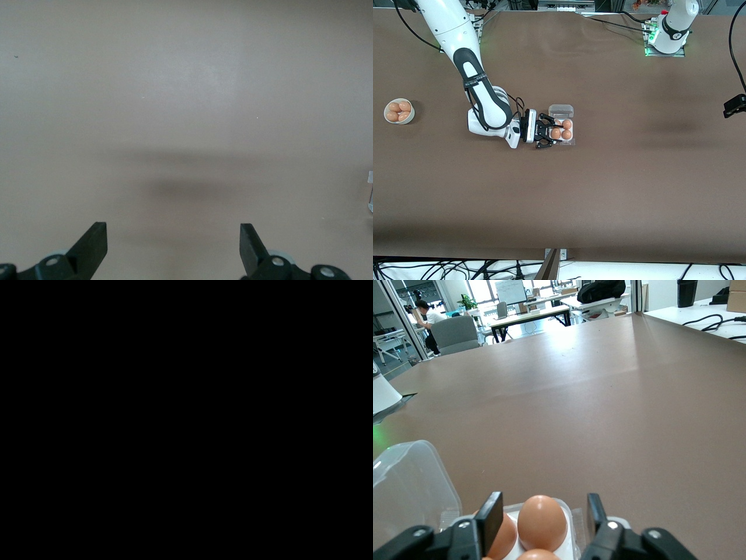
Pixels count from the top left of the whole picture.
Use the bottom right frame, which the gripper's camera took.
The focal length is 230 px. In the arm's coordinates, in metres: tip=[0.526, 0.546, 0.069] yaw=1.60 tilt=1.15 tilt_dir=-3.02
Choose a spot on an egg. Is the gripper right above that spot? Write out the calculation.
Egg: at (542, 522)
Spot straight below the gripper: (551, 518)
Error right in the image ≈ -0.008 m
Error up in the image ≈ -0.003 m
Image right, in the arm's axes = (cos(yaw), sin(yaw)) = (cos(1.60), sin(1.60)) = (-0.029, 1.000)
Image up, in the arm's axes = (-sin(yaw), cos(yaw)) = (-1.000, -0.029)
Move = error right × image right + error up × image up = -0.008 × (-0.029, 1.000) + (-0.003) × (-1.000, -0.029) = (0.003, -0.008) m
New position = tip + move = (0.526, 0.546) + (0.003, -0.008) = (0.529, 0.538) m
Distance to move = √(0.003² + (-0.008)²) = 0.009 m
Lined up (within 0.02 m)? 0.009 < 0.02, so yes
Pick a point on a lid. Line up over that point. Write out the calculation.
Lid: at (408, 478)
Spot straight below the gripper: (551, 518)
Error right in the image ≈ -0.089 m
Error up in the image ≈ 0.005 m
Image right, in the arm's axes = (cos(yaw), sin(yaw)) = (cos(1.60), sin(1.60)) = (-0.029, 1.000)
Image up, in the arm's axes = (-sin(yaw), cos(yaw)) = (-1.000, -0.029)
Move = error right × image right + error up × image up = -0.089 × (-0.029, 1.000) + 0.005 × (-1.000, -0.029) = (-0.002, -0.089) m
New position = tip + move = (0.526, 0.546) + (-0.002, -0.089) = (0.524, 0.457) m
Distance to move = √((-0.002)² + (-0.089)²) = 0.089 m
Lined up to begin with (within 0.02 m)? 0.089 ≥ 0.02, so no
